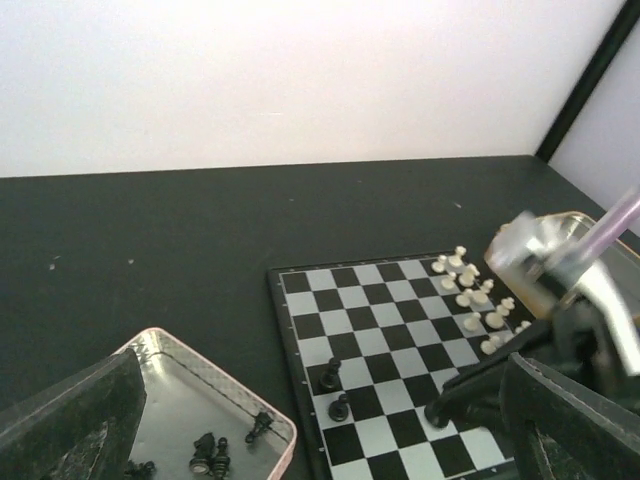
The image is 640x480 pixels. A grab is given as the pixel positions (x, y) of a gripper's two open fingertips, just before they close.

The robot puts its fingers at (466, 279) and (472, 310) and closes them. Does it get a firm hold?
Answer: No

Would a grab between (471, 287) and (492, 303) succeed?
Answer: Yes

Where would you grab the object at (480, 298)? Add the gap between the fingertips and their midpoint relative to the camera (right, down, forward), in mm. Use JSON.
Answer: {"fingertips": [[457, 294], [490, 297]], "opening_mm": 43, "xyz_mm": [191, 67, 489]}

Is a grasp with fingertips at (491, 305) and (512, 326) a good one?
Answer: Yes

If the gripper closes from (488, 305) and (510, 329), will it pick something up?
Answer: Yes

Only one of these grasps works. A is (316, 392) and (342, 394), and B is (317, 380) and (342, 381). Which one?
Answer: B

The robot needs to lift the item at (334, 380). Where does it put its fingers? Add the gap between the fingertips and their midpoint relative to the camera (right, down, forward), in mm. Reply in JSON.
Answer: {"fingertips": [[301, 380], [358, 377]], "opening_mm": 56, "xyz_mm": [9, 132, 377]}

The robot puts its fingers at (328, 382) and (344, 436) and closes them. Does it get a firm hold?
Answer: No

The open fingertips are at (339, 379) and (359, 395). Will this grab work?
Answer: No

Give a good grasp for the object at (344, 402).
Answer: [[322, 402], [355, 418]]

